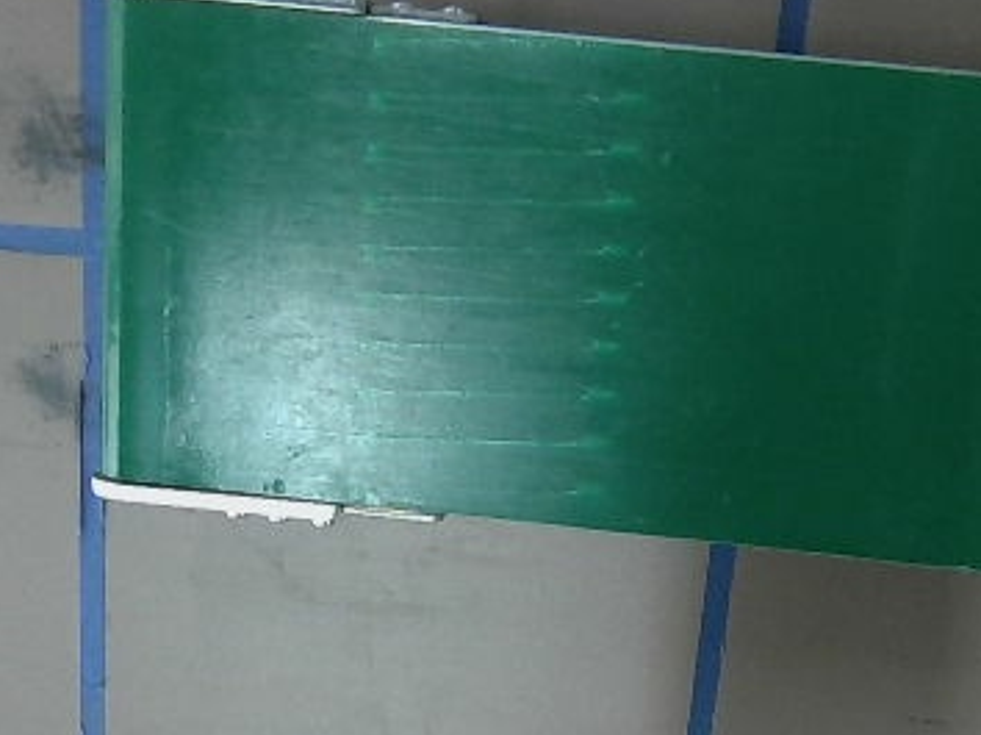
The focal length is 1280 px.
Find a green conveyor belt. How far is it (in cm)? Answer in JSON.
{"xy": [921, 317], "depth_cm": 39.1}
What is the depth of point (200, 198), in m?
0.39
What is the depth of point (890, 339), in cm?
39.2
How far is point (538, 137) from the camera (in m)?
0.39
